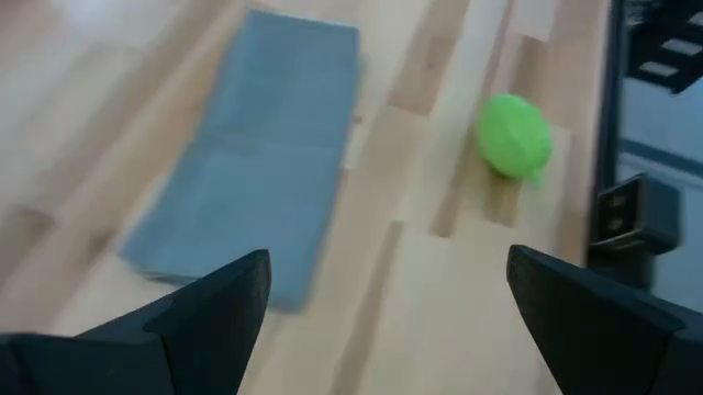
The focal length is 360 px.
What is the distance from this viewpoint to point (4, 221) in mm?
249

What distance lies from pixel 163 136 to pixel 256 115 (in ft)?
0.265

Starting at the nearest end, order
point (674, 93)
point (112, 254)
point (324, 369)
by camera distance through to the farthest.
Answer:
point (324, 369), point (112, 254), point (674, 93)

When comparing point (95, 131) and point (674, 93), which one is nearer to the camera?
point (95, 131)

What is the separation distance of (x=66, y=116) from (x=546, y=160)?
1.237 ft

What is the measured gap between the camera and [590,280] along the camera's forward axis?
0.256 ft

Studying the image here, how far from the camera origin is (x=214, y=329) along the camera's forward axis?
7.4 centimetres

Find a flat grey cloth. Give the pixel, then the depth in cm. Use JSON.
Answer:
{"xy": [258, 154], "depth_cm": 26.5}

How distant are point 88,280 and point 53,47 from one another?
227mm

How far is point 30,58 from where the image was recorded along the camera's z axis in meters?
0.310

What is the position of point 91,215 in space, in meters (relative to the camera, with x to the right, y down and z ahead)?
(-0.190, 0.010, 0.254)

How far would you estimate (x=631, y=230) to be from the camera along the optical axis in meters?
0.222

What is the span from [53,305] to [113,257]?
4.4cm

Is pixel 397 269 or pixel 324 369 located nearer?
pixel 324 369

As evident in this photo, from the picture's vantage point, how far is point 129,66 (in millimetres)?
312

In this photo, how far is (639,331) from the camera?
61 mm

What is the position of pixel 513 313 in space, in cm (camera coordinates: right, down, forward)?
(10.8, 7.7, 24.2)

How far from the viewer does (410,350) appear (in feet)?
0.750
